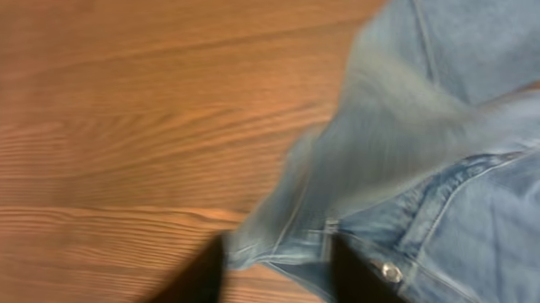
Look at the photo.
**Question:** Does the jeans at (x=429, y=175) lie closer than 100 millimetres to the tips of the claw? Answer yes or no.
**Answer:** No.

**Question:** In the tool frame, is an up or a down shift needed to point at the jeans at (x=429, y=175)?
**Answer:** Down.

